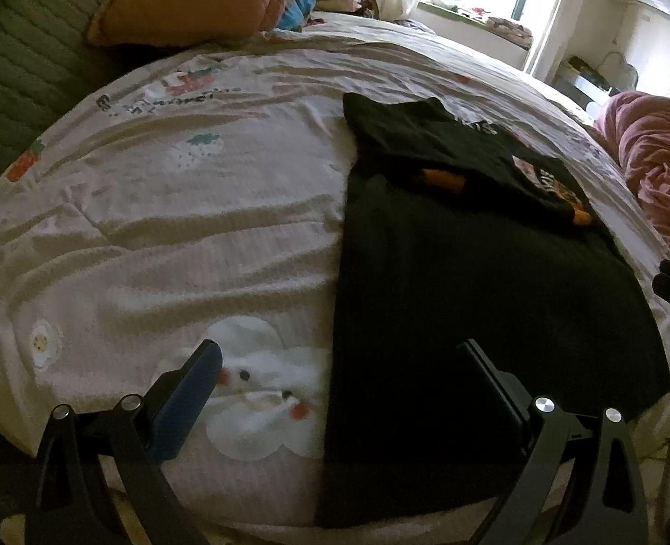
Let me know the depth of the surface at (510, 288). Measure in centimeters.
18.5

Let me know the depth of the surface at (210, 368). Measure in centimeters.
10.2

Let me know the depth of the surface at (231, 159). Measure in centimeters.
24.6

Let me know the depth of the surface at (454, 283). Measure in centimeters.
17.7

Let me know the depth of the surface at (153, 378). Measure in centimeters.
11.7

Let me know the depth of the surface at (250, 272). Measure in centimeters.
16.7

